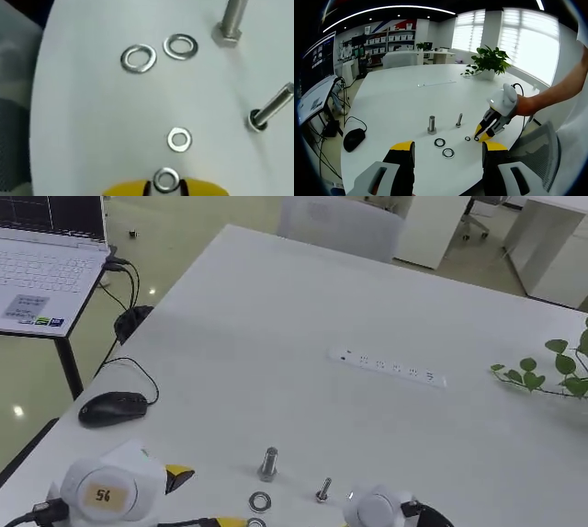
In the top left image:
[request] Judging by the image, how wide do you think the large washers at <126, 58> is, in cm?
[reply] 3.5 cm
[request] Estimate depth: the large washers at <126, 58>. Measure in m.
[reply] 0.177 m
